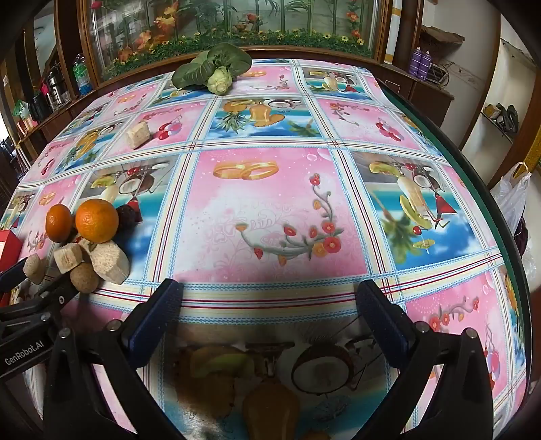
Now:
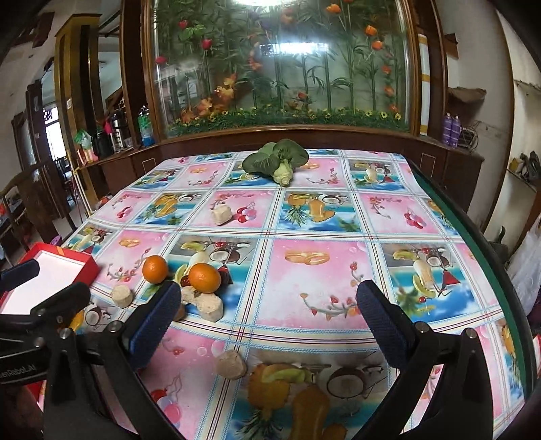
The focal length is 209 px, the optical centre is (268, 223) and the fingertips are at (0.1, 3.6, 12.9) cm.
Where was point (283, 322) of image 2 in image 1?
[211, 274]
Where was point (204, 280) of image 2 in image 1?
[90, 224]
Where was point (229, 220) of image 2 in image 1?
[147, 140]
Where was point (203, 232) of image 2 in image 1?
[116, 161]
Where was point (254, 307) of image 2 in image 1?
[169, 253]
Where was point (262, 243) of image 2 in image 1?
[183, 158]
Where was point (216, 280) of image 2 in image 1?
[111, 220]
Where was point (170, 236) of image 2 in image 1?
[83, 177]
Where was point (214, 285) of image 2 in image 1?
[110, 228]
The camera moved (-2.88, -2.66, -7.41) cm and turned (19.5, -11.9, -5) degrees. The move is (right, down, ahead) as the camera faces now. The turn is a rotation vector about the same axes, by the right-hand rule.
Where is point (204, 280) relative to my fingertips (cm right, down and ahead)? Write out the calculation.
Match in image 1: (90, 224)
Lens distortion: too large to triangulate
Depth by eye ~ 18.5 cm
Right of the camera ~ -6.0 cm
Down from the camera ~ 5.4 cm
From the fingertips = (right, down, depth) - fingertips = (-6.0, 5.4, 18.5) - (0.1, 3.6, 12.9) = (-6.1, 1.8, 5.6) cm
Between the fingers? no
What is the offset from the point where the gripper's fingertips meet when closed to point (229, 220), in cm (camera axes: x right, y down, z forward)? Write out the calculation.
Match in image 1: (147, 140)
Lens distortion: too large to triangulate
Depth by eye ~ 33.0 cm
Right of the camera ~ -6.3 cm
Down from the camera ~ -0.4 cm
From the fingertips = (right, down, depth) - fingertips = (-6.3, -0.4, 33.0) - (0.1, 3.6, 12.9) = (-6.4, -4.0, 20.1) cm
Between the fingers? no
